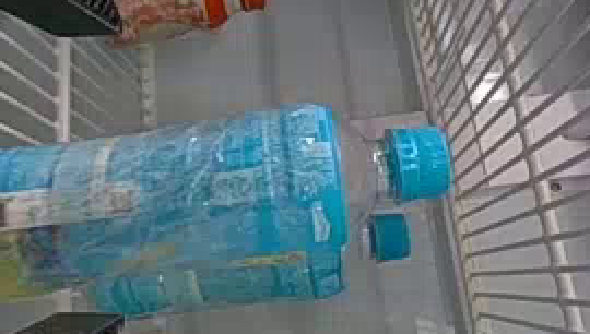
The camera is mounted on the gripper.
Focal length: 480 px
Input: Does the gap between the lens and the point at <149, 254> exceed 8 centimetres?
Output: yep
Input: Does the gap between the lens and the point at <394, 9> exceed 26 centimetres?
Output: yep
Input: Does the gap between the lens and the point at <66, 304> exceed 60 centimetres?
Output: nope
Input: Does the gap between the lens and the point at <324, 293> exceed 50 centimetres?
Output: nope
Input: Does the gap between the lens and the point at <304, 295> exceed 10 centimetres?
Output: yep
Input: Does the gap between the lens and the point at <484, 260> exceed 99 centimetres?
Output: nope
